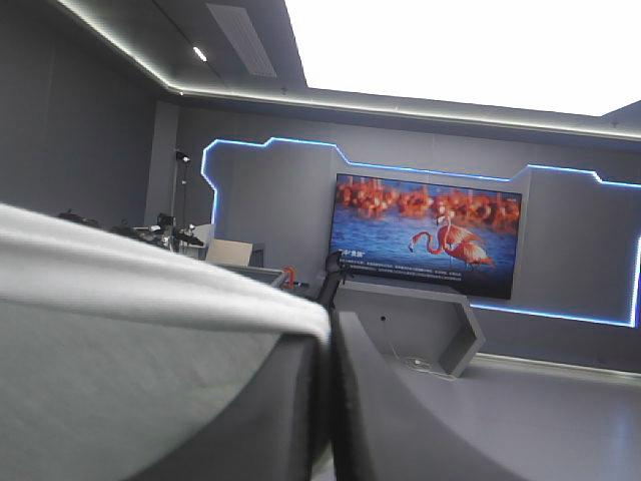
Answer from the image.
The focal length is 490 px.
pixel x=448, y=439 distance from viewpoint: 6.9 cm
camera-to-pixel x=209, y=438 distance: 6.9 cm
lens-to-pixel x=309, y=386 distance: 8.5 cm
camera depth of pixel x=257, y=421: 7.4 cm
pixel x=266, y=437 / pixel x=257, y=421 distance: 0.5 cm
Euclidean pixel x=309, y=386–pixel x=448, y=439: 2.5 cm
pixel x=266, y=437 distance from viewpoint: 6.9 cm
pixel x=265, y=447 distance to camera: 6.6 cm
